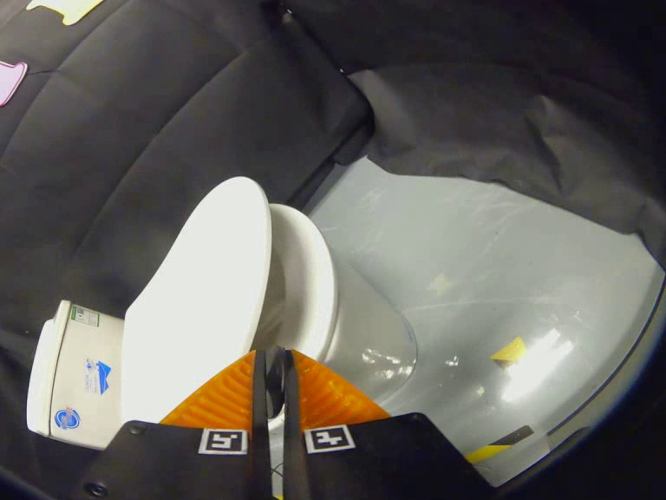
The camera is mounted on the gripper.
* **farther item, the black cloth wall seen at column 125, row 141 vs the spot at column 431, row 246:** The spot at column 431, row 246.
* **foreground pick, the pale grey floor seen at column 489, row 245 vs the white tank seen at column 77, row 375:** The white tank.
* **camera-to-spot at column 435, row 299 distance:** 74.2 centimeters.
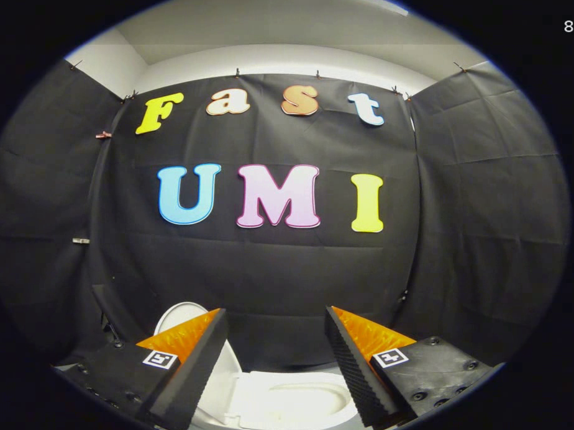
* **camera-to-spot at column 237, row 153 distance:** 90.9 centimeters.
